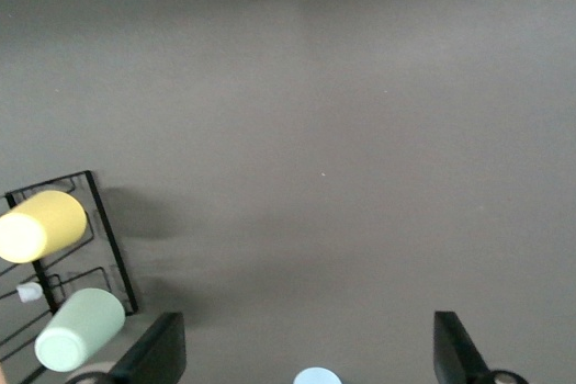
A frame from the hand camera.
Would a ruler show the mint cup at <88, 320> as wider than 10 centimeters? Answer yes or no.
no
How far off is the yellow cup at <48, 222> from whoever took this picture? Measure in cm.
49
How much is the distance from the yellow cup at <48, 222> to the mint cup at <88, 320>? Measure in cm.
13
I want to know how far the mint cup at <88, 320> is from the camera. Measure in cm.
52
